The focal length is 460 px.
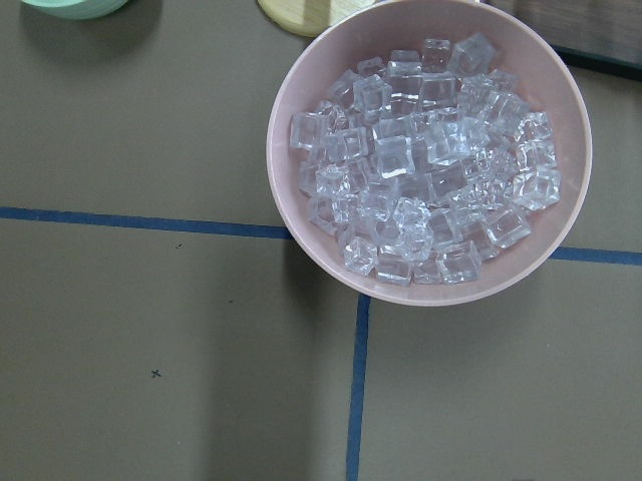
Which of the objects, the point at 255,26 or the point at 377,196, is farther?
the point at 255,26

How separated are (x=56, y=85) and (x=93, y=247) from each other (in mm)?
154

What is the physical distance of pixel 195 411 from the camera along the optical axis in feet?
1.249

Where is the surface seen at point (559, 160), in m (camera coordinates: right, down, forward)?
(0.160, -0.053, 0.312)

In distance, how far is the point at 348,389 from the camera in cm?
37.5

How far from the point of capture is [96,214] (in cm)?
40.5

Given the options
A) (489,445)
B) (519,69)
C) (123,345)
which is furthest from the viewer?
(123,345)

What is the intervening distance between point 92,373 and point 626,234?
45.4 centimetres

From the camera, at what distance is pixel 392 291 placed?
30.9 centimetres

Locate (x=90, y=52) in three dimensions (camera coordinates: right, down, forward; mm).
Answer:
(-211, -170, 422)

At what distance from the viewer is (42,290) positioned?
0.400 meters

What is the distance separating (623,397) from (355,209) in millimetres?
258

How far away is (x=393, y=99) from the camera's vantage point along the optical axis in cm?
33.7

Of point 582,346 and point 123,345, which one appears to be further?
point 123,345

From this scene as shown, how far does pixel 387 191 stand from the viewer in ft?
1.070

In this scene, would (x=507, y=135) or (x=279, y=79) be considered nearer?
(x=507, y=135)

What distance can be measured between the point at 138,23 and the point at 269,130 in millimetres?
217

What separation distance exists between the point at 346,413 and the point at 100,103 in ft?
1.128

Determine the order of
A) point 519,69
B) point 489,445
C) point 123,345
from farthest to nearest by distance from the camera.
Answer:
point 123,345 > point 489,445 > point 519,69

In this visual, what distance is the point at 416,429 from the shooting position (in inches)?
14.48

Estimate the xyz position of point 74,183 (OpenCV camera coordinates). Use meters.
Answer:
(-0.219, -0.049, 0.409)

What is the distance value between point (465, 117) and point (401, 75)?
0.180ft

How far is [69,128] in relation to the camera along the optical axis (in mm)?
415
